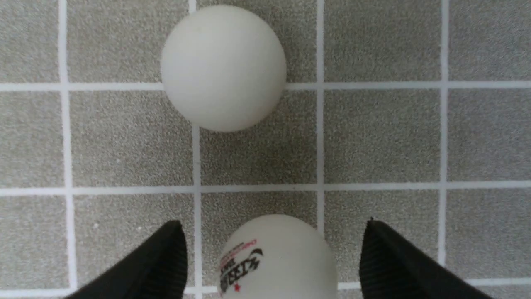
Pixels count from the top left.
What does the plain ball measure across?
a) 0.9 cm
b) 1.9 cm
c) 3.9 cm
c) 3.9 cm
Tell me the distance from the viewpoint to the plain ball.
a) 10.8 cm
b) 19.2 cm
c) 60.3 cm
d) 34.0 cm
a) 10.8 cm
